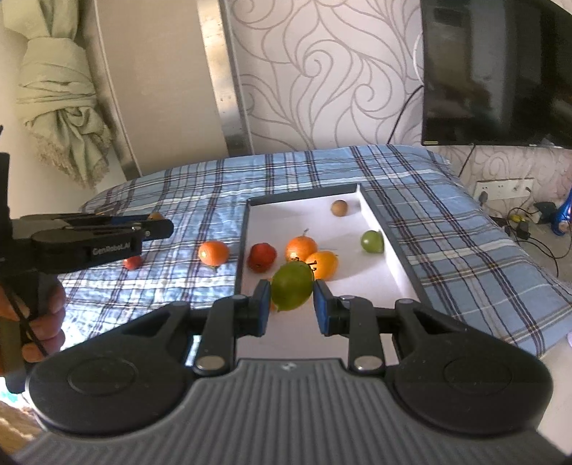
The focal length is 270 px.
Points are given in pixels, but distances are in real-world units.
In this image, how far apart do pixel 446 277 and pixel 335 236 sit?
158mm

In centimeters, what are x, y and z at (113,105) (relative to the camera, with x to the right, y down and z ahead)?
(-47.0, -33.6, 55.5)

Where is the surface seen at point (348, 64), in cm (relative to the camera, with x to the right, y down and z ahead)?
(15.6, -41.7, 56.4)

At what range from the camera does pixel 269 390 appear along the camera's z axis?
0.049m

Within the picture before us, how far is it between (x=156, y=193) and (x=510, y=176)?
3.781ft

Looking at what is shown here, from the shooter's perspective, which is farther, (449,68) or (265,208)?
(449,68)

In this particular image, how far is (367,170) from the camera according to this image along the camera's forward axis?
0.503 metres

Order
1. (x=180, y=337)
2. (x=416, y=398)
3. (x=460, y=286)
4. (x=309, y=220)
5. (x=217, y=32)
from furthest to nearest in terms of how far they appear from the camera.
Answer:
(x=217, y=32), (x=309, y=220), (x=460, y=286), (x=180, y=337), (x=416, y=398)

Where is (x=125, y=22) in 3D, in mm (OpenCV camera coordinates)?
(-407, -515, 421)

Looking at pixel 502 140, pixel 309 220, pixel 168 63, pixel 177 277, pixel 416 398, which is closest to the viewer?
pixel 416 398

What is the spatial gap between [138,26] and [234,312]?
72.2 cm

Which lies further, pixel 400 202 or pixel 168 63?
pixel 168 63

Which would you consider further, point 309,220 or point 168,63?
point 168,63

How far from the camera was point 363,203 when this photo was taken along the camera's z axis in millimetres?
380

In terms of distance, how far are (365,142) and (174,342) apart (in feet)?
2.412

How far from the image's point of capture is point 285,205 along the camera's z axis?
1.324ft

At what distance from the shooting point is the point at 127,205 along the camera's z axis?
0.538 metres

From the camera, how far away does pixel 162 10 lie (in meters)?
0.420

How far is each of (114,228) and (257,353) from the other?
0.168 metres

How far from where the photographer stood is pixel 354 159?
1.759 feet

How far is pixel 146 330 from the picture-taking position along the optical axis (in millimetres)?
71

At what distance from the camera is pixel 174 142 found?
2.110ft

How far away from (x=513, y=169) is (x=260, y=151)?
92.3cm
